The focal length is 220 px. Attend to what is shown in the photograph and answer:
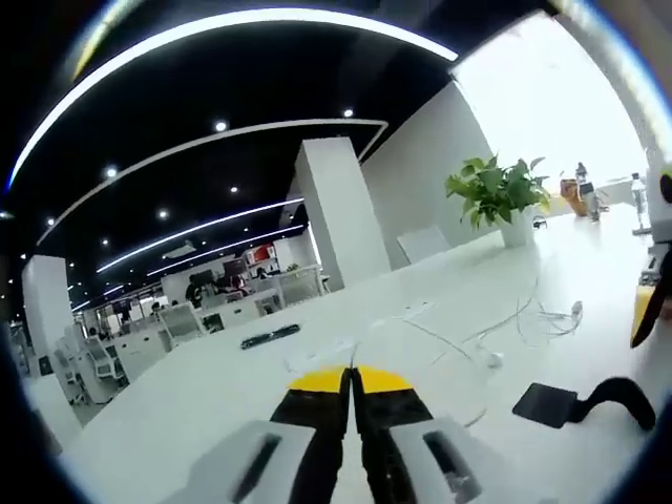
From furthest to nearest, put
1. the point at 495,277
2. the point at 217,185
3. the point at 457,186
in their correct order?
the point at 217,185, the point at 457,186, the point at 495,277

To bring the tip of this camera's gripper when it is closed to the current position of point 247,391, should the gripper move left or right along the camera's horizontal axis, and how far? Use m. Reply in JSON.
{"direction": "left", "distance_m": 0.135}

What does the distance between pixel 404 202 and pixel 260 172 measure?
248.5 cm

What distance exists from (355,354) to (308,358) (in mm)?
82

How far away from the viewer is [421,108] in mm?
2272

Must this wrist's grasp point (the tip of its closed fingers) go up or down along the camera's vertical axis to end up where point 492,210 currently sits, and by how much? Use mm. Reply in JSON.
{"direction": "up", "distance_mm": 240}

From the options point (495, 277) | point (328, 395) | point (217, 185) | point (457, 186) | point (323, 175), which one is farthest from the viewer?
point (217, 185)

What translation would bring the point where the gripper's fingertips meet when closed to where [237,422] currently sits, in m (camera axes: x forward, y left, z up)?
(0.050, 0.115, -0.120)

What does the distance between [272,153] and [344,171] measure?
1250mm

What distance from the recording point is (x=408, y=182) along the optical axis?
2982 millimetres

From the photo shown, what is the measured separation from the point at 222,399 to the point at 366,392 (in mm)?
270

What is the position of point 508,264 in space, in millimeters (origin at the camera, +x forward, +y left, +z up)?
(453, -412, 4)

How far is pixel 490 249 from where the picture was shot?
28.52 inches

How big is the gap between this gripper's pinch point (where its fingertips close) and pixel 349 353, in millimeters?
196

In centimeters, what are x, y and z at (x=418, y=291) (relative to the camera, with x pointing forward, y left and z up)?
(52.3, -17.8, -6.3)

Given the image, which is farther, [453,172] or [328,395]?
[453,172]

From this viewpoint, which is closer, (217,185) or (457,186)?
(457,186)

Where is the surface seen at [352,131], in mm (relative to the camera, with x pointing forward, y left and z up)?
(2978, -95, 2066)

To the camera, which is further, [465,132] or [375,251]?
[375,251]

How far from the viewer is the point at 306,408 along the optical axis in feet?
0.226

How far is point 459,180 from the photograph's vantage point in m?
0.697

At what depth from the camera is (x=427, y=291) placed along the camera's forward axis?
0.495m

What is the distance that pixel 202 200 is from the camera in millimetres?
3441

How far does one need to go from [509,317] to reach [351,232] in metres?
2.702

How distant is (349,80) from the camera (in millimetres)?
1908

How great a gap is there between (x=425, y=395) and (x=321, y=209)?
108.90 inches

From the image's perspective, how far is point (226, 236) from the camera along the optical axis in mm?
4844
